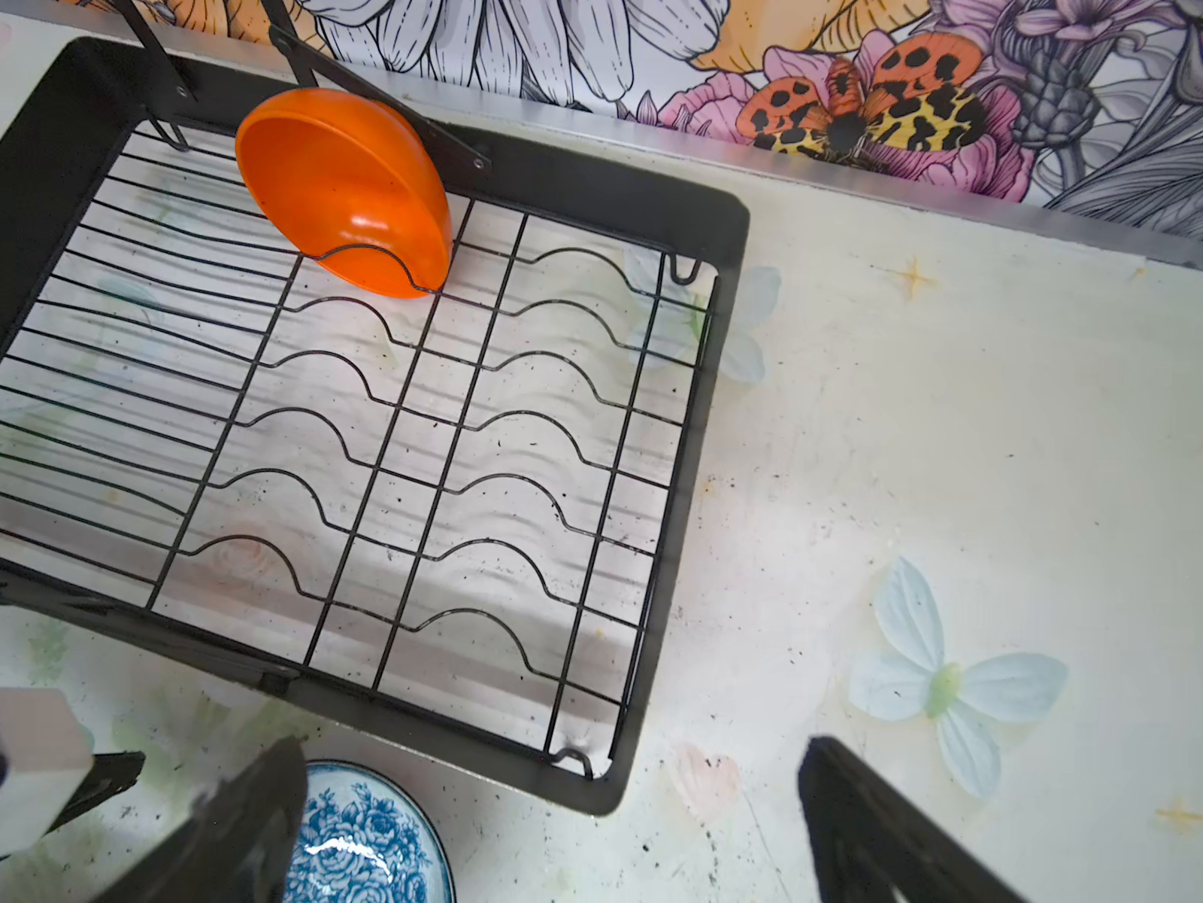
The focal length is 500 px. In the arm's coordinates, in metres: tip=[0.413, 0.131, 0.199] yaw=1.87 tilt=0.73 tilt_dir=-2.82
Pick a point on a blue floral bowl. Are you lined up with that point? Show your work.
Blue floral bowl: at (366, 854)
Spot straight below the gripper: (558, 675)
Gap right in the image ≈ -0.098 m
Gap up in the image ≈ -0.079 m
Image right, in the arm's axes = (cos(yaw), sin(yaw)) = (cos(1.87), sin(1.87)) = (-0.295, 0.956)
Image up, in the arm's axes = (-sin(yaw), cos(yaw)) = (-0.956, -0.295)
Move = gap right * image right + gap up * image up = -0.098 * (-0.295, 0.956) + (-0.079) * (-0.956, -0.295) = (0.104, -0.070) m
Goal = tip + move = (0.413, 0.131) + (0.104, -0.070) = (0.517, 0.061) m
Distance to move = sqrt(0.104^2 + (-0.070)^2) = 0.125 m
Lined up (within 0.02 m)? 0.125 >= 0.02, so no
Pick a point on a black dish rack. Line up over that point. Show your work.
Black dish rack: at (90, 355)
Spot straight below the gripper: (558, 675)
Gap right in the image ≈ -0.291 m
Gap up in the image ≈ 0.180 m
Image right, in the arm's axes = (cos(yaw), sin(yaw)) = (cos(1.87), sin(1.87)) = (-0.295, 0.956)
Image up, in the arm's axes = (-sin(yaw), cos(yaw)) = (-0.956, -0.295)
Move = gap right * image right + gap up * image up = -0.291 * (-0.295, 0.956) + 0.180 * (-0.956, -0.295) = (-0.086, -0.331) m
Goal = tip + move = (0.413, 0.131) + (-0.086, -0.331) = (0.327, -0.200) m
Distance to move = sqrt((-0.086)^2 + (-0.331)^2) = 0.342 m
Lined up to begin with (within 0.02 m)? 0.342 >= 0.02, so no
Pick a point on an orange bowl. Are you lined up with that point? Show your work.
Orange bowl: at (340, 177)
Spot straight below the gripper: (558, 675)
Gap right in the image ≈ -0.116 m
Gap up in the image ≈ 0.246 m
Image right, in the arm's axes = (cos(yaw), sin(yaw)) = (cos(1.87), sin(1.87)) = (-0.295, 0.956)
Image up, in the arm's axes = (-sin(yaw), cos(yaw)) = (-0.956, -0.295)
Move = gap right * image right + gap up * image up = -0.116 * (-0.295, 0.956) + 0.246 * (-0.956, -0.295) = (-0.201, -0.183) m
Goal = tip + move = (0.413, 0.131) + (-0.201, -0.183) = (0.212, -0.052) m
Distance to move = sqrt((-0.201)^2 + (-0.183)^2) = 0.272 m
Lined up (within 0.02 m)? 0.272 >= 0.02, so no
